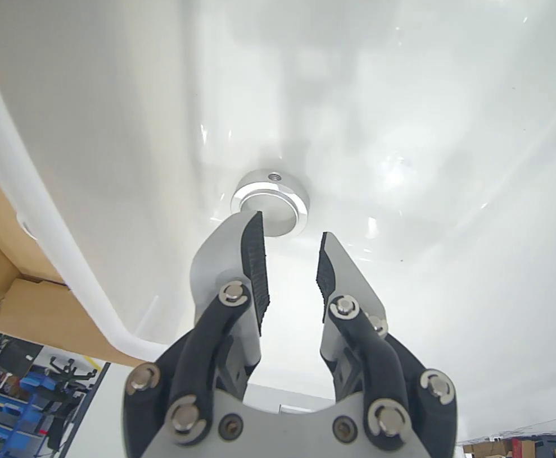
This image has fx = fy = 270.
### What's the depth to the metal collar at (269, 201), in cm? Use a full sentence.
In camera coordinates, the metal collar at (269, 201) has a depth of 16 centimetres.

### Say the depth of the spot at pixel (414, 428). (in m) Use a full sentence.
The spot at pixel (414, 428) has a depth from the camera of 0.06 metres.

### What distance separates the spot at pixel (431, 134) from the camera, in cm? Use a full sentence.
The spot at pixel (431, 134) is at a depth of 13 centimetres.

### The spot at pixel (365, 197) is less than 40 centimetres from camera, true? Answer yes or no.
yes

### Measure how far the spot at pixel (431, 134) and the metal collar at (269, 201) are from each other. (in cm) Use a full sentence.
The spot at pixel (431, 134) and the metal collar at (269, 201) sit about 9 centimetres from each other.

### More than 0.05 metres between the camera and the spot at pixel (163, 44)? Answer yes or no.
yes

